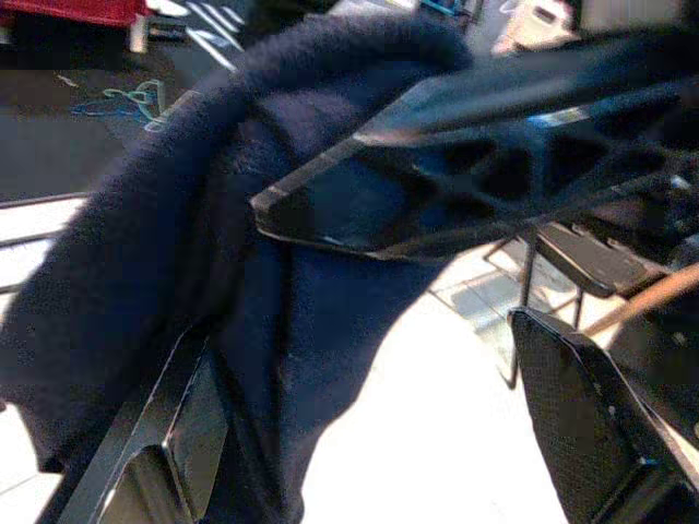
Measured from the camera, point column 603, row 56 is 7.6 cm away.
Point column 282, row 474 sits 10.2 cm from the camera.
Point column 542, row 48 is at a depth of 7.9 cm.
Relative to the camera, point column 295, row 424 sits at a depth of 9.6 cm.
Point column 215, row 193 appears at a camera distance of 7.8 cm.
The scene depth at point column 372, row 275 is 8.5 cm.
